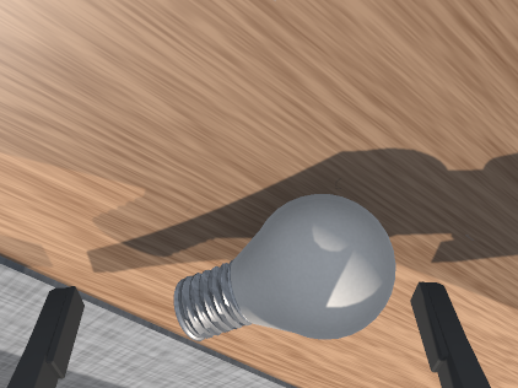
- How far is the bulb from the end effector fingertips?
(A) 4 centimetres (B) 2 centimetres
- A
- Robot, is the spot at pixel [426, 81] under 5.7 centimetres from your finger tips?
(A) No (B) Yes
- A
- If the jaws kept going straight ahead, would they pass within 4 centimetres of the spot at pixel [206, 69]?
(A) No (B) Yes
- A
